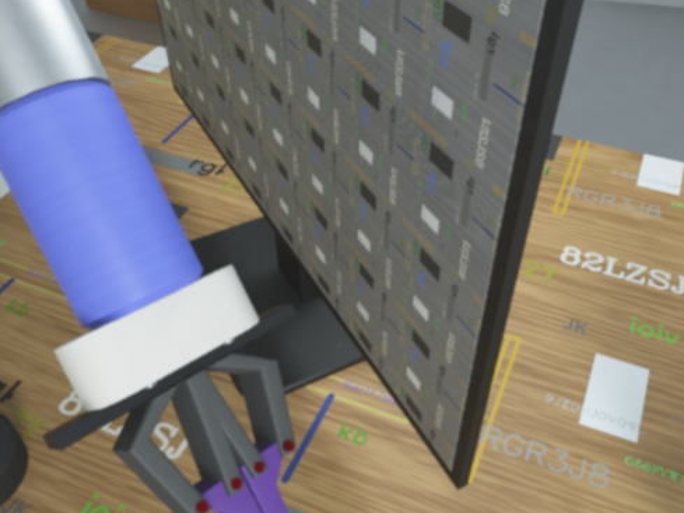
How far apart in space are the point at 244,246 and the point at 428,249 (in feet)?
1.25

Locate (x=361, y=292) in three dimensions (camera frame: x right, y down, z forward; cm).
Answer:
(1.3, 2.5, 47.4)

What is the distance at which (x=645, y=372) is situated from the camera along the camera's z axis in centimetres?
60.5

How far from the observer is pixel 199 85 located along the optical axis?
0.69 m

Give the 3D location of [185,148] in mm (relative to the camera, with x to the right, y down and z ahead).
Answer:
(-192, -131, 861)

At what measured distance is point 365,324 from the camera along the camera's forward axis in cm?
48.7

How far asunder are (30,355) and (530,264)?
0.48m

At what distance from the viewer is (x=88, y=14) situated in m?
2.66

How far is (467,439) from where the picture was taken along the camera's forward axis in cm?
39.8

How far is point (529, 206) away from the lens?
282 millimetres

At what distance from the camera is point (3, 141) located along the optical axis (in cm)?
23.7

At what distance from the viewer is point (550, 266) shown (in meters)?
0.70

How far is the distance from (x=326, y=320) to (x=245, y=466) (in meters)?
0.38

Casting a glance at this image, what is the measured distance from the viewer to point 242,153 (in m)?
0.63

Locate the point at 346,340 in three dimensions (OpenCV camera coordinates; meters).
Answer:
(0.004, 0.075, 0.622)

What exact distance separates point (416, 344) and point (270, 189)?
0.23 metres
